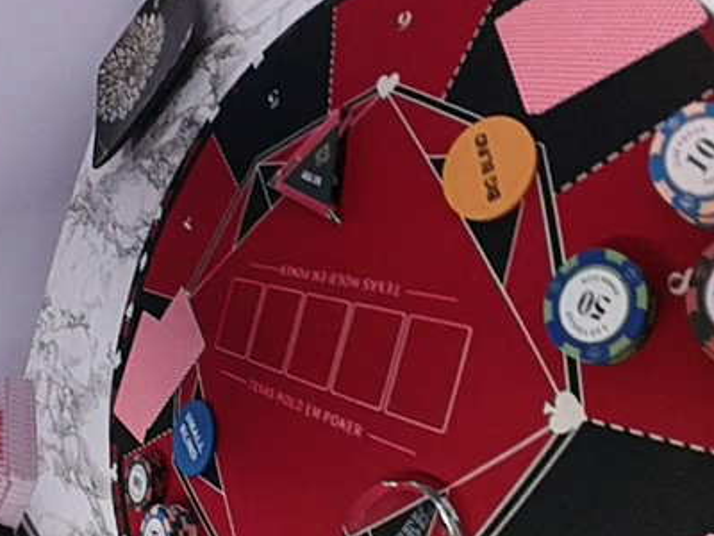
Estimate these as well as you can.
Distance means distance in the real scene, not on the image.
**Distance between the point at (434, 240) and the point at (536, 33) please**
110mm

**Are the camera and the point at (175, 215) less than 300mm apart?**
no

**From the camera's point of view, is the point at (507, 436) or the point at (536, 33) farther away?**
the point at (536, 33)

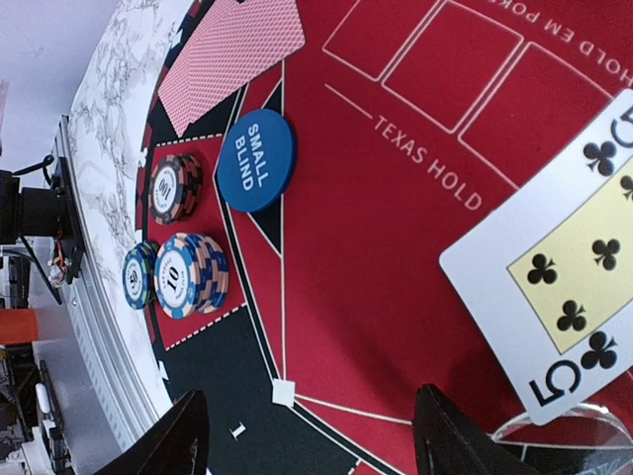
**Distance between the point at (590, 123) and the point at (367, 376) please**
116mm

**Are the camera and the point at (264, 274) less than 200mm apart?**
yes

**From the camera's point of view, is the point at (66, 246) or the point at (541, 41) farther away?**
the point at (66, 246)

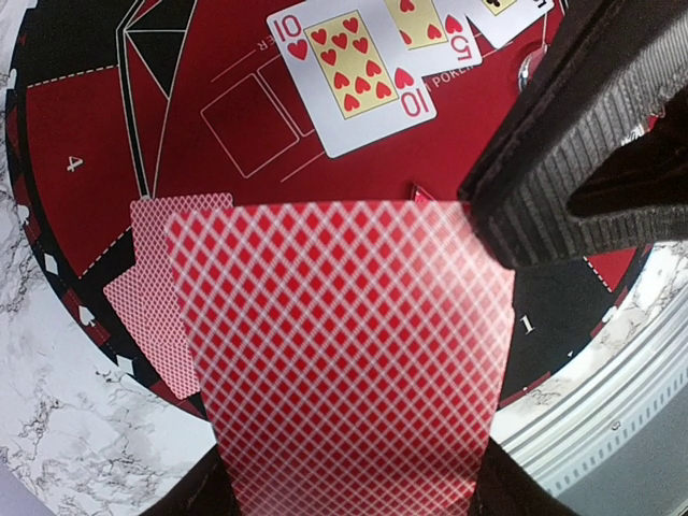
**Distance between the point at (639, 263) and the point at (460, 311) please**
246mm

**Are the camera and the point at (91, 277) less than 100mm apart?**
no

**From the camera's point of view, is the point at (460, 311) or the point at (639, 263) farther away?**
the point at (639, 263)

